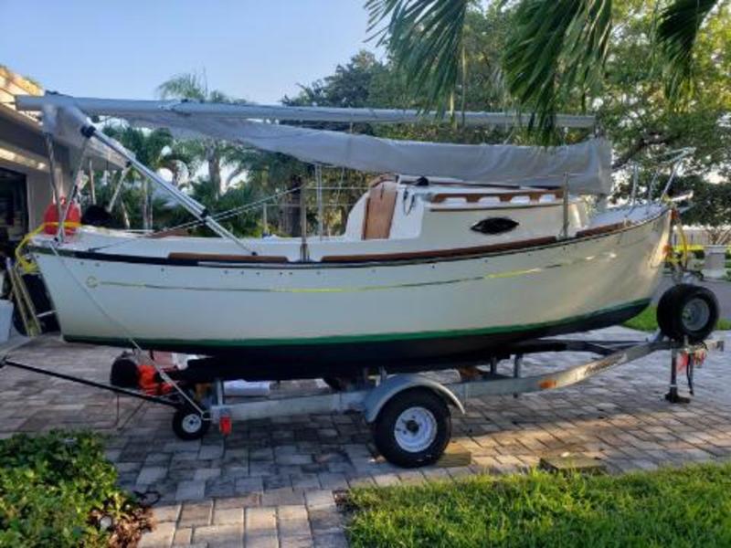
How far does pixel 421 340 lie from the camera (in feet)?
18.0

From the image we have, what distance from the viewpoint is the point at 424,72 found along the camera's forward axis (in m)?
4.87

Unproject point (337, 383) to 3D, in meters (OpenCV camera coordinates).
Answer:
(-0.25, 0.98, 5.97)

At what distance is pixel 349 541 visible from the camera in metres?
3.74

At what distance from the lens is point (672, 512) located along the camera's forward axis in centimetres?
393

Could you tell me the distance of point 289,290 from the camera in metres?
5.07

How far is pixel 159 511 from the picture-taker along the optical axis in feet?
13.8

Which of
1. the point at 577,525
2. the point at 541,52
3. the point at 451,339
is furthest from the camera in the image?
the point at 451,339

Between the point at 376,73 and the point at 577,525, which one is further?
the point at 376,73

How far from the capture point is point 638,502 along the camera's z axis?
162 inches

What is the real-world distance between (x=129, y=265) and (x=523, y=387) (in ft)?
11.0

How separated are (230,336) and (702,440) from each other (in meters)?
4.08

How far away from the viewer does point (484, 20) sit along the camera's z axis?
1855cm

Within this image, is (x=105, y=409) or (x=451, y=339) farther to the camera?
(x=105, y=409)

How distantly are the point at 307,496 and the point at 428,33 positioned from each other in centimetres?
333

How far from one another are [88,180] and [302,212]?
281 centimetres

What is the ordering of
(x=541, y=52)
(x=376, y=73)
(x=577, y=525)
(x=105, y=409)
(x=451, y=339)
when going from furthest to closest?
(x=376, y=73)
(x=105, y=409)
(x=451, y=339)
(x=541, y=52)
(x=577, y=525)

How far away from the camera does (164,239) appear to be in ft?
17.5

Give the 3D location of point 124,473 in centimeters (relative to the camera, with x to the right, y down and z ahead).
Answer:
(-179, 148, 493)

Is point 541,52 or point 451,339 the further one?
point 451,339

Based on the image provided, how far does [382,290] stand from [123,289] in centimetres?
195

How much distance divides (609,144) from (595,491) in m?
3.57

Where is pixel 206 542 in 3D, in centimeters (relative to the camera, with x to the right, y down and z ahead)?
(-91, 153, 380)
